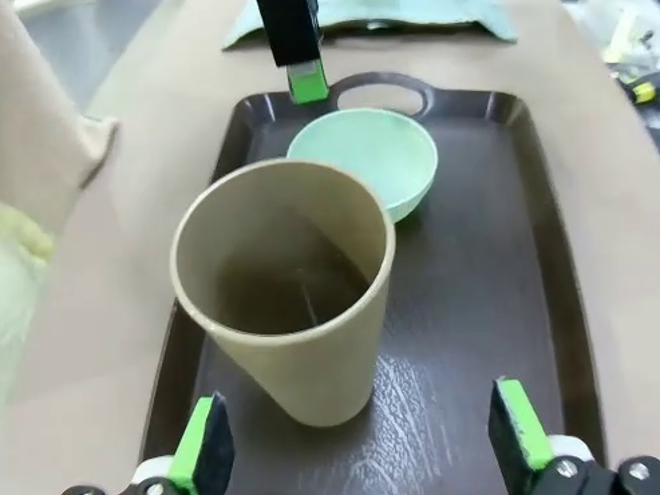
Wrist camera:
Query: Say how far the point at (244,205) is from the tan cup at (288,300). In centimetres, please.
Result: Looks like 8.1 centimetres.
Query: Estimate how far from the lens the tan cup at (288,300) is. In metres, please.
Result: It's roughly 0.280 metres from the lens.
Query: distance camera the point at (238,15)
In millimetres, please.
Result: Somewhere near 644 millimetres.
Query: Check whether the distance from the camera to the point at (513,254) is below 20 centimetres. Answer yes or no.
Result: no
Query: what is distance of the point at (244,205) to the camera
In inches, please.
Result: 8.6 inches.
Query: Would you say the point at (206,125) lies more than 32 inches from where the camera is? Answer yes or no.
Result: no
